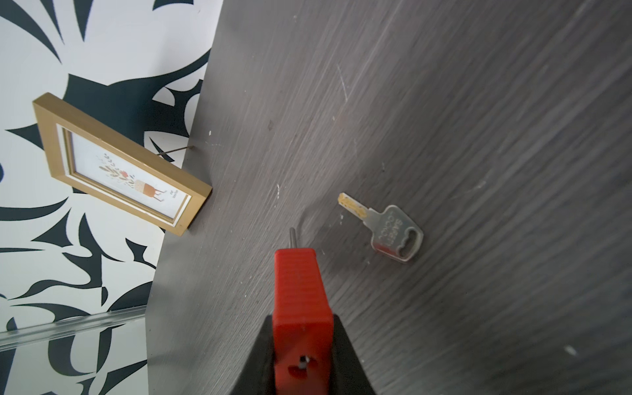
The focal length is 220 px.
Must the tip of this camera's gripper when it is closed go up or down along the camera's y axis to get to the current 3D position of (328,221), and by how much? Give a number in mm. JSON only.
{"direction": "up", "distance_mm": 37}

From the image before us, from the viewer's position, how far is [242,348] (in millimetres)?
224

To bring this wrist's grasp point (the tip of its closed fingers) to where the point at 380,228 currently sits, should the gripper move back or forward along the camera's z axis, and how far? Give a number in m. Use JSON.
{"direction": "forward", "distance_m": 0.021}

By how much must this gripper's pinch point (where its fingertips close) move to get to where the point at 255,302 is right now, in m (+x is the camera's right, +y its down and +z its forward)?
(-0.042, 0.039, 0.114)

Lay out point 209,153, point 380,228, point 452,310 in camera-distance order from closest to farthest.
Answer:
point 452,310 → point 380,228 → point 209,153

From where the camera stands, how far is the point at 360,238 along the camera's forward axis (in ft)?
0.412

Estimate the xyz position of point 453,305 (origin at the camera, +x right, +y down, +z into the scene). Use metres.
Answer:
(0.062, 0.040, 0.090)

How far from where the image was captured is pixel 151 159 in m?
0.279

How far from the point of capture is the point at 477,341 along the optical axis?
0.084m

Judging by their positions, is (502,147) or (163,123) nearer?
(502,147)

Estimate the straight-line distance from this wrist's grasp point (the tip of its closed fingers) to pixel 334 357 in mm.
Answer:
28

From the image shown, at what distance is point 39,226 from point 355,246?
0.686 meters

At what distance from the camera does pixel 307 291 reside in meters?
0.083

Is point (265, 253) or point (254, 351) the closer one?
point (254, 351)

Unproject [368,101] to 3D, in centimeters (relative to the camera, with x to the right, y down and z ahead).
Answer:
(3.8, -5.3, 12.8)

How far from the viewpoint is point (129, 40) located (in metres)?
0.350

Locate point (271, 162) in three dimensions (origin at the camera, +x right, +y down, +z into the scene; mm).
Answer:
(-28, -33, 203)

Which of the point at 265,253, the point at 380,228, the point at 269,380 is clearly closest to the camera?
the point at 269,380

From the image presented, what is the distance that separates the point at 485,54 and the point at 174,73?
465 millimetres

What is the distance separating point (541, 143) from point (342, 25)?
12.8 centimetres

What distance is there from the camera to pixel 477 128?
0.289ft

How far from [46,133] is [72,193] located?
0.885ft

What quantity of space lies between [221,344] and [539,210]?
0.302 m

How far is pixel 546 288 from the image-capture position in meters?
0.072

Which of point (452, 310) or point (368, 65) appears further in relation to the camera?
point (368, 65)

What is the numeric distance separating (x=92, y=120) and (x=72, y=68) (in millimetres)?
177

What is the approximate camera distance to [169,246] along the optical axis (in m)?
0.519
